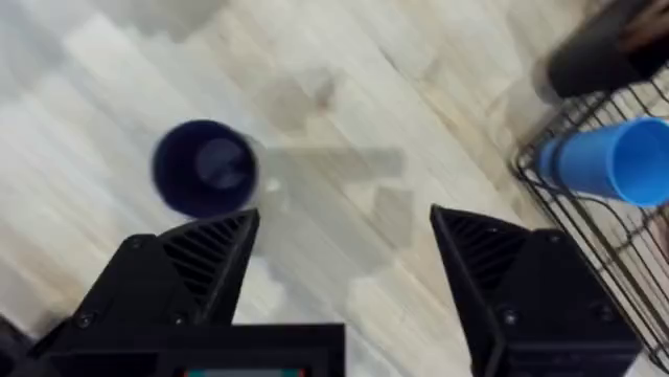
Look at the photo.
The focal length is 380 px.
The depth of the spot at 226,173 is 371mm.
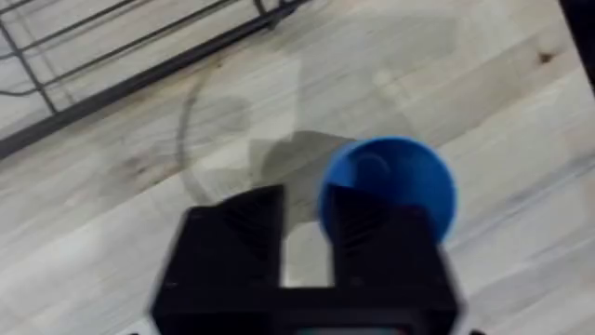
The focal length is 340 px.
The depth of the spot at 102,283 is 276mm.
